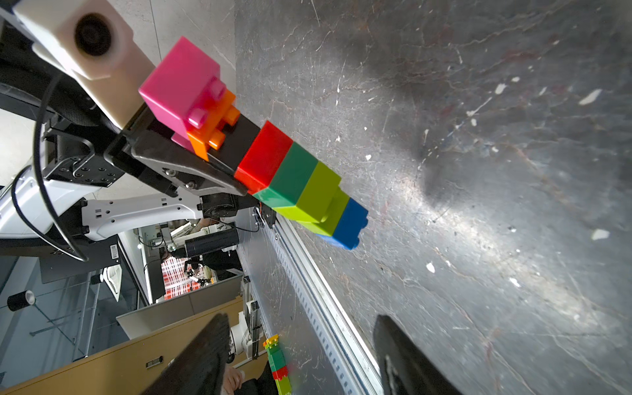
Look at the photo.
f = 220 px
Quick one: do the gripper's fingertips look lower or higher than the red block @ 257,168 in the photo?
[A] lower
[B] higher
[A] lower
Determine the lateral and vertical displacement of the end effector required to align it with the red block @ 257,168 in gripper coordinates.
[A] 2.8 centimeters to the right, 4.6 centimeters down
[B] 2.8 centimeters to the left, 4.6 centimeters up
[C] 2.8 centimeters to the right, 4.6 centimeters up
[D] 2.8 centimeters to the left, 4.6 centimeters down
[B] 2.8 centimeters to the left, 4.6 centimeters up
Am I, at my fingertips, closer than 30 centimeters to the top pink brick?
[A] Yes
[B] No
[A] Yes
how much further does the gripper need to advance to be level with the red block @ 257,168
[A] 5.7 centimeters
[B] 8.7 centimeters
[A] 5.7 centimeters
